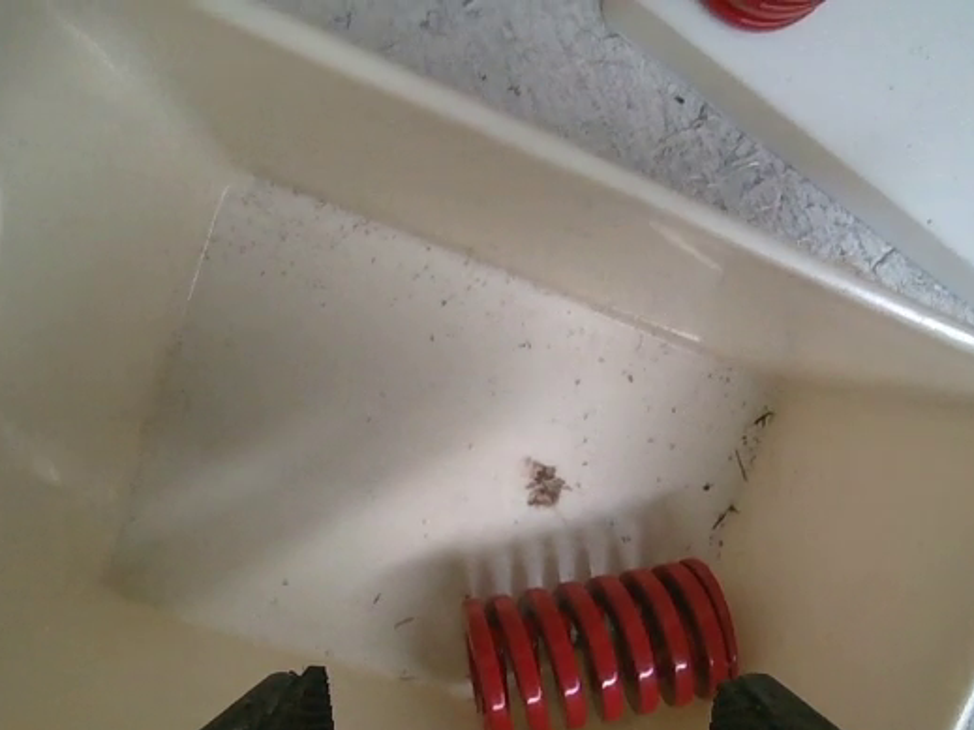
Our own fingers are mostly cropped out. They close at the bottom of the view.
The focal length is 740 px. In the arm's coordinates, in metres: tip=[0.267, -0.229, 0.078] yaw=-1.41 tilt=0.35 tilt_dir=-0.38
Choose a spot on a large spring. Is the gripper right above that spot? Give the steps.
Large spring: pixel (640, 638)
Where the gripper would land: (485, 590)
Error right in the picture ≈ 0.028 m
Error up in the picture ≈ -0.008 m
Picture right, in the arm's axes = (cos(yaw), sin(yaw)) = (cos(-1.41), sin(-1.41)) = (0.160, -0.987)
Picture up, in the arm's axes = (-sin(yaw), cos(yaw)) = (0.987, 0.160)
Move = error right * picture right + error up * picture up = 0.028 * (0.160, -0.987) + (-0.008) * (0.987, 0.160) = (-0.003, -0.029) m
New position = tip + move = (0.267, -0.229) + (-0.003, -0.029) = (0.264, -0.258) m
Distance to move = sqrt((-0.003)^2 + (-0.029)^2) = 0.029 m
Lined up (within 0.02 m)? 0.029 >= 0.02, so no
